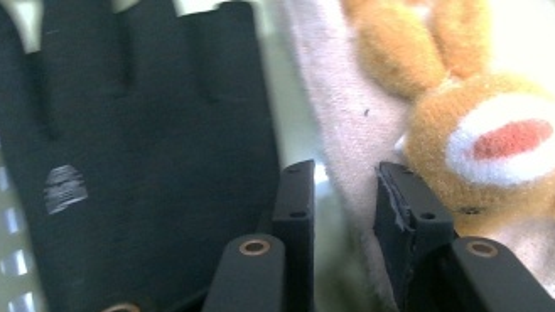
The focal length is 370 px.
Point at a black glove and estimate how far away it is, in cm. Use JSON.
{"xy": [134, 120], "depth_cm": 11.3}
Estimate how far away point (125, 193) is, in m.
0.11
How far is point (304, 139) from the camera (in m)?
0.13
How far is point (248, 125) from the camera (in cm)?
11.3
